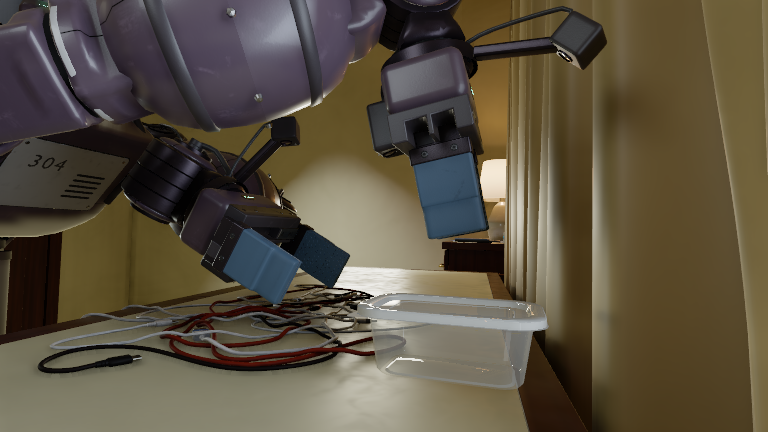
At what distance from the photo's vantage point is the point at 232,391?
28.5 cm

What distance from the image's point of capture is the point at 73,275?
275.2 centimetres

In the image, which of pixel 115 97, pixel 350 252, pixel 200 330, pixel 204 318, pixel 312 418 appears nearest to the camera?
pixel 312 418

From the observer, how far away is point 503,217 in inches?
87.35

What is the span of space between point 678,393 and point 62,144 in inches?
33.39

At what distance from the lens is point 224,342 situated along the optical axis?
1.336ft

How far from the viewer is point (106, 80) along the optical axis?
257mm

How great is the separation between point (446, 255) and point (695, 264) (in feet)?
4.635

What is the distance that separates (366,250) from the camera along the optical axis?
9.285ft

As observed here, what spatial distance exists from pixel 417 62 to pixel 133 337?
0.368 meters

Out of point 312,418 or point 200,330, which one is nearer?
point 312,418

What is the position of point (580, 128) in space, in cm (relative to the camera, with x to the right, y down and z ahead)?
(20.5, -9.1, 45.1)

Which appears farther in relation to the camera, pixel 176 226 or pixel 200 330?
pixel 176 226

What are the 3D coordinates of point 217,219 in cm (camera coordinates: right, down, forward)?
(-13.9, 0.3, 36.1)

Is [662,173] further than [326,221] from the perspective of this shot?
No

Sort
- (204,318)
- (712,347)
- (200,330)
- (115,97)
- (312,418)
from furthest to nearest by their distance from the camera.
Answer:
(204,318)
(200,330)
(712,347)
(115,97)
(312,418)

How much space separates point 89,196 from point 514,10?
1.043 metres

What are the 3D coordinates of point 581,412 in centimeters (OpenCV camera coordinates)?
(19.8, 19.7, 43.4)

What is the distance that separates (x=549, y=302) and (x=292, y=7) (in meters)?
0.388

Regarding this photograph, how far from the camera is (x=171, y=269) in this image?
3127mm

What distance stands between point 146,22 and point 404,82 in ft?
0.489

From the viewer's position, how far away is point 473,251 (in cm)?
167.3

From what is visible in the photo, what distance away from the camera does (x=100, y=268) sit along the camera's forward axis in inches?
116.10
